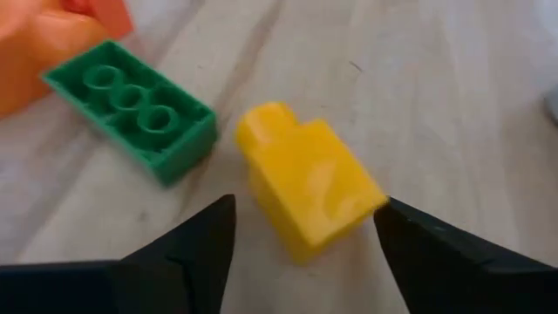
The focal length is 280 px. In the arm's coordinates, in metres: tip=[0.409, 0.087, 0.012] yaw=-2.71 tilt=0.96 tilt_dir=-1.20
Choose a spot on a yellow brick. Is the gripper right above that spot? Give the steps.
Yellow brick: at (310, 178)
Going straight down, the gripper lands at: (309, 207)
Error right in the image ≈ -0.004 m
Error up in the image ≈ -0.001 m
Image right, in the arm's axes = (cos(yaw), sin(yaw)) = (cos(-2.71), sin(-2.71)) = (-0.908, -0.418)
Image up, in the arm's axes = (-sin(yaw), cos(yaw)) = (0.418, -0.908)
Move = error right × image right + error up × image up = -0.004 × (-0.908, -0.418) + (-0.001) × (0.418, -0.908) = (0.003, 0.003) m
Target = tip + move = (0.409, 0.087) + (0.003, 0.003) = (0.412, 0.090) m
Distance to move = √(0.003² + 0.003²) = 0.004 m
Lined up (within 0.02 m)? 0.004 < 0.02, so yes
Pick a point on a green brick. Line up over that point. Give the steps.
Green brick: at (131, 104)
Going straight down, the gripper lands at: (309, 207)
Error right in the image ≈ -0.073 m
Error up in the image ≈ 0.036 m
Image right, in the arm's axes = (cos(yaw), sin(yaw)) = (cos(-2.71), sin(-2.71)) = (-0.908, -0.418)
Image up, in the arm's axes = (-sin(yaw), cos(yaw)) = (0.418, -0.908)
Move = error right × image right + error up × image up = -0.073 × (-0.908, -0.418) + 0.036 × (0.418, -0.908) = (0.081, -0.002) m
Target = tip + move = (0.409, 0.087) + (0.081, -0.002) = (0.490, 0.085) m
Distance to move = √(0.081² + (-0.002)²) = 0.081 m
Lined up before the move (within 0.02 m)? 0.081 ≥ 0.02, so no
